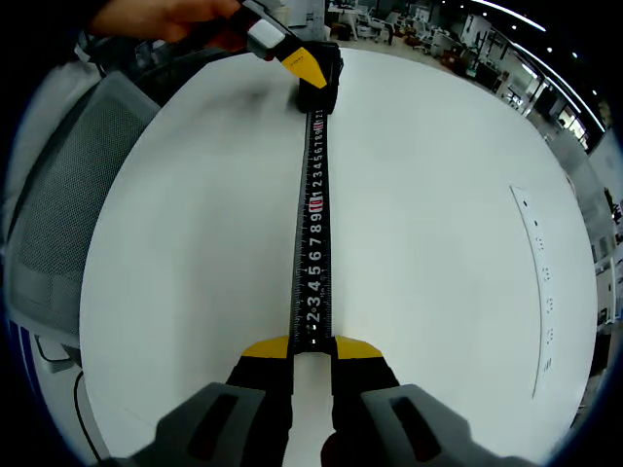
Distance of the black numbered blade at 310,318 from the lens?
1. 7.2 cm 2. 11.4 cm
2.
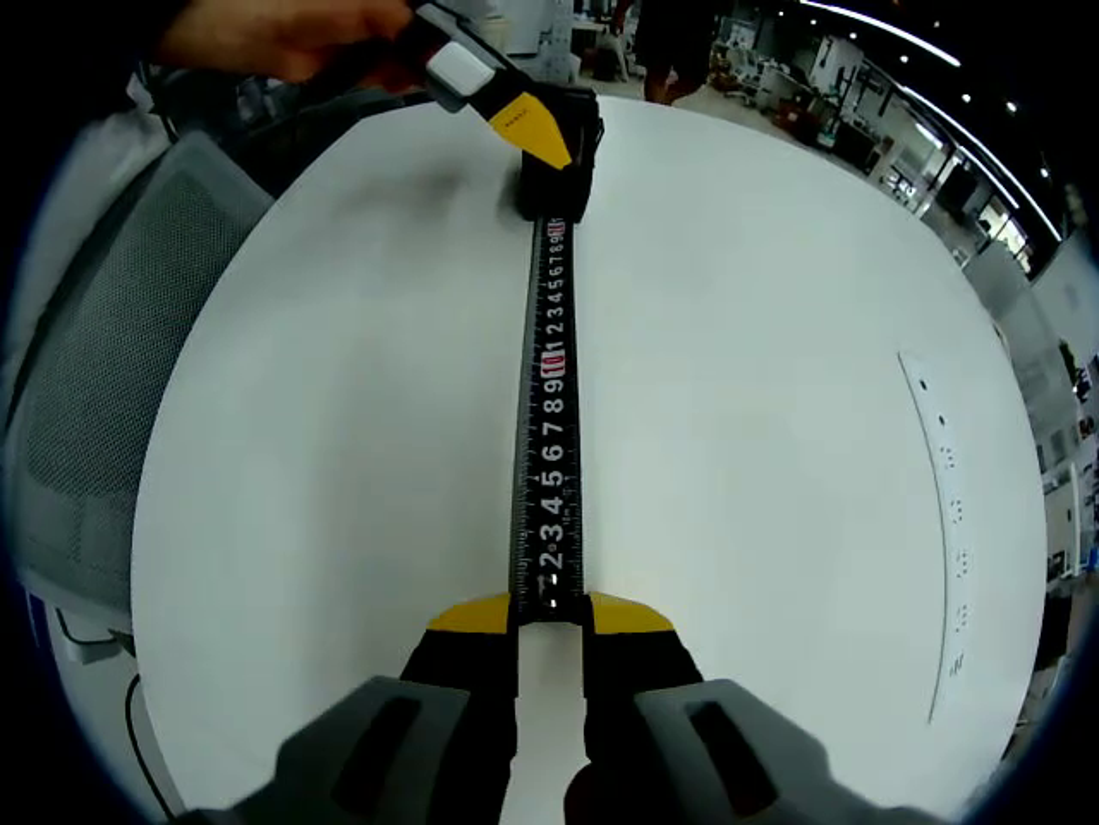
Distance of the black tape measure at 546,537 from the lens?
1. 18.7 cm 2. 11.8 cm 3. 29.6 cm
2.
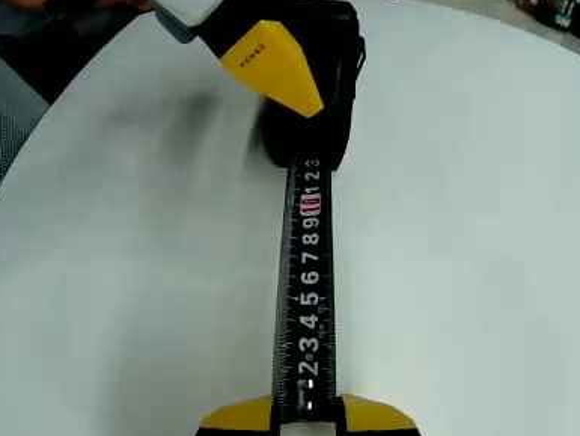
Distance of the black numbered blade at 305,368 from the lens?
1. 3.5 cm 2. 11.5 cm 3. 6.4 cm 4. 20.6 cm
2.
